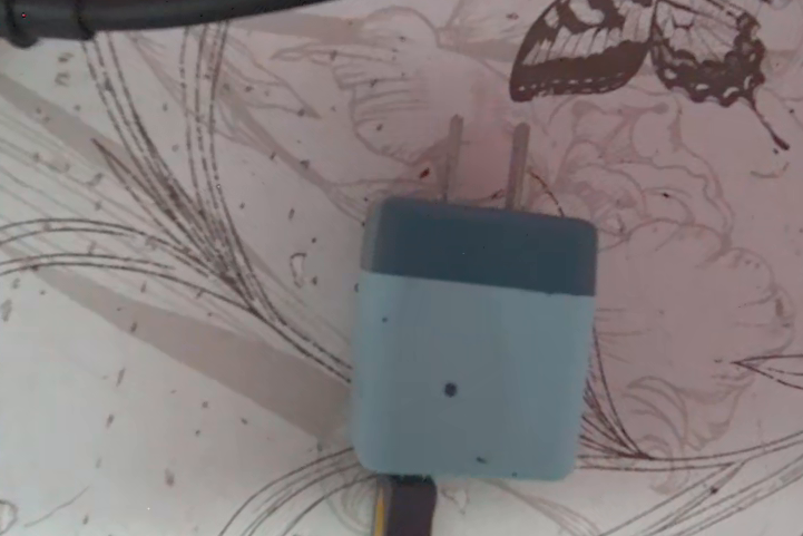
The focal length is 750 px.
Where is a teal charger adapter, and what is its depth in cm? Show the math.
Pixel: (471, 350)
Opposite edges: (358, 293), (593, 307)
Span in pixels = sqrt((593 - 358)^2 + (307 - 293)^2) = 235 px
True span ≈ 4.2 cm
Depth = focal length * true span / span in pixels = 750 * 4.2 / 235 = 13.4 cm
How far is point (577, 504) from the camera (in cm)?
16.2
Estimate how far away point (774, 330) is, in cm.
17.2
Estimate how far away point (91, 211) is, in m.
0.144
